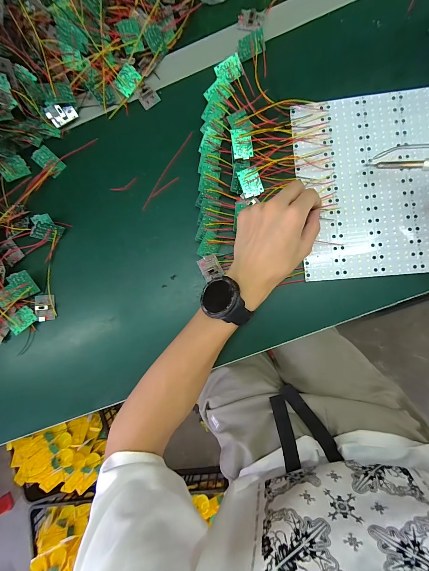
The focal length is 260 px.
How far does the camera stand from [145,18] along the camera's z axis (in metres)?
0.347

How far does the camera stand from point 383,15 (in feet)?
1.137

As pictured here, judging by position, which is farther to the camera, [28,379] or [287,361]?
[287,361]

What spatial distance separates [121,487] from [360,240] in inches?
15.36

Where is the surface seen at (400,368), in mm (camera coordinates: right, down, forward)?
(727, 324, 1005)

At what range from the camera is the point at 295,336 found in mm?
350

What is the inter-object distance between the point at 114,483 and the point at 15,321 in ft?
0.827

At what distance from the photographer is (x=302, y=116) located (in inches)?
13.68

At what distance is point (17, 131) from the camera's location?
0.359 m

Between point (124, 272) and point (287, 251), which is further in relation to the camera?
point (124, 272)

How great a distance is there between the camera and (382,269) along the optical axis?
326 mm

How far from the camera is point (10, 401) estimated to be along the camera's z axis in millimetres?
363

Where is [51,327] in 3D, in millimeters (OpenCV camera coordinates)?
(-233, 60, 365)

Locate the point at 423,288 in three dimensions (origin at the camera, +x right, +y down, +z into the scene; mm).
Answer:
(261, 4, 322)

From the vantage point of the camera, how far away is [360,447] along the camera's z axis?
0.401 metres

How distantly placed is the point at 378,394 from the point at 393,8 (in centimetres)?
57.0

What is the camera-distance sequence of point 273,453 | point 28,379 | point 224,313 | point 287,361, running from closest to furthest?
point 224,313, point 28,379, point 273,453, point 287,361

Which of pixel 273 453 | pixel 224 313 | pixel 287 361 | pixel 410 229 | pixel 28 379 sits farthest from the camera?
pixel 287 361

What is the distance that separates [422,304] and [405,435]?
799 mm

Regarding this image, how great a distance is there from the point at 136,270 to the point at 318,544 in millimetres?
372

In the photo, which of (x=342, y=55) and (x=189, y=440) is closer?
(x=342, y=55)

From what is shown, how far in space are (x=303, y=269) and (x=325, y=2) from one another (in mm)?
366

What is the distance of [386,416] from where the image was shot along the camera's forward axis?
423 mm
